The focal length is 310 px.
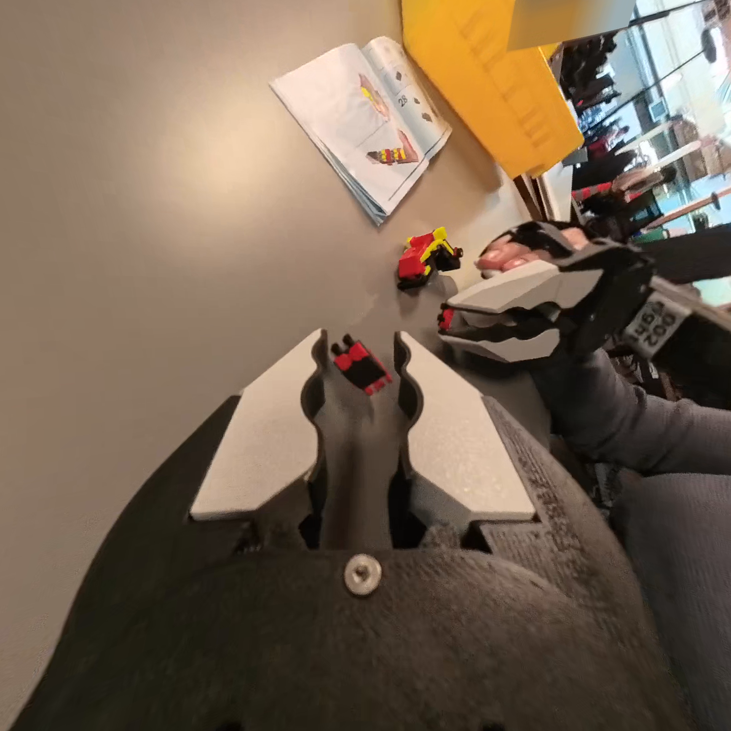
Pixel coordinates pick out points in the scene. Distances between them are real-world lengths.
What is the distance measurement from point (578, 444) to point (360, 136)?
41.4 centimetres

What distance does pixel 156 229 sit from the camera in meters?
0.119

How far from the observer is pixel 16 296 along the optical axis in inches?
3.45

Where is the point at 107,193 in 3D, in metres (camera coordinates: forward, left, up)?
(0.110, 0.093, 0.062)

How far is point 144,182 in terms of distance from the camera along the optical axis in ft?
0.393

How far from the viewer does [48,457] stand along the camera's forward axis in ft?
0.276

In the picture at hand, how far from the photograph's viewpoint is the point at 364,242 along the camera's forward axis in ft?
0.681

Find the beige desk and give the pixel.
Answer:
(138, 197)

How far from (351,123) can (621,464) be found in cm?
46.5

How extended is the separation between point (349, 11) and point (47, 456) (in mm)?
407

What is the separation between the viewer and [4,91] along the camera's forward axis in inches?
3.85

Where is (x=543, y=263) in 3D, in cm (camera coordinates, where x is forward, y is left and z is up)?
(17.7, -10.3, 5.9)

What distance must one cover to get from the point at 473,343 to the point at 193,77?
0.198 m

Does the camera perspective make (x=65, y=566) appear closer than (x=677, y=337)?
Yes

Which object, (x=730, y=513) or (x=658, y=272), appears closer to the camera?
(x=730, y=513)

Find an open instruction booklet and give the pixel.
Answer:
[365,126]

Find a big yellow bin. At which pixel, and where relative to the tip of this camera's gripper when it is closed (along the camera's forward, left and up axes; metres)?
(486,87), offset (0.232, -0.151, 0.332)

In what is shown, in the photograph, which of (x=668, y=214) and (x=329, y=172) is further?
(x=668, y=214)

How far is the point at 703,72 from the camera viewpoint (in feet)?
13.344

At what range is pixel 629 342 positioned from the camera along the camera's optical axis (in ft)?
0.754
